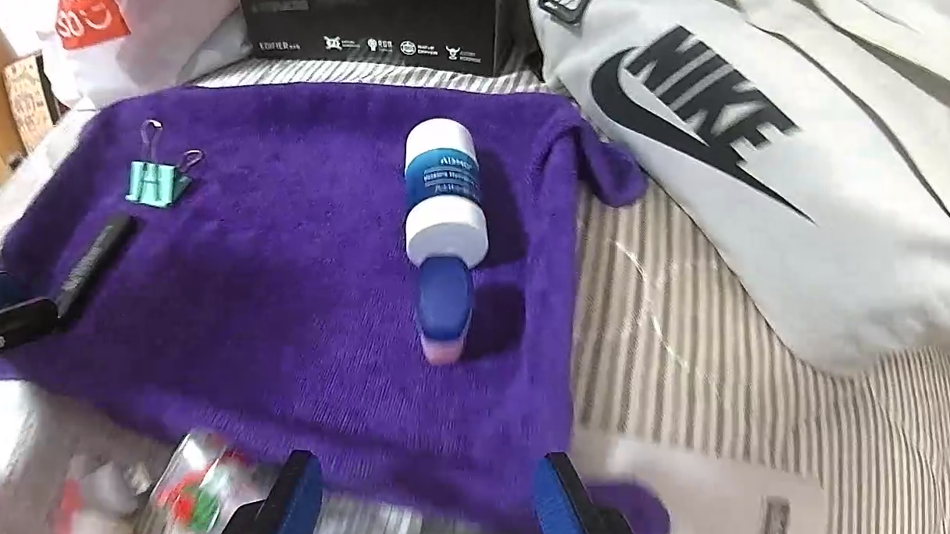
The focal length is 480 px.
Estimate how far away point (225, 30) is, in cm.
31.8
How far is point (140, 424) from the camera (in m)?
0.175
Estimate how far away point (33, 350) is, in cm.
19.7
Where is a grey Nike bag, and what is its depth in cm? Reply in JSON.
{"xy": [771, 122], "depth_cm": 15.2}
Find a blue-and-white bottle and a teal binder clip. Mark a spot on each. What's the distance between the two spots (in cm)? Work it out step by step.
Blue-and-white bottle: at (444, 192), depth ≈ 19.9 cm
Teal binder clip: at (154, 184), depth ≈ 25.0 cm
Offset across the image ≈ 18.0 cm
Depth offset = 25.0 − 19.9 = 5.1 cm
Total distance = √(offset across the image² + depth offset²) = √(18.0² + 5.1²) = 18.7 cm
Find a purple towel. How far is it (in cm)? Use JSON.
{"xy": [294, 309], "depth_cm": 21.4}
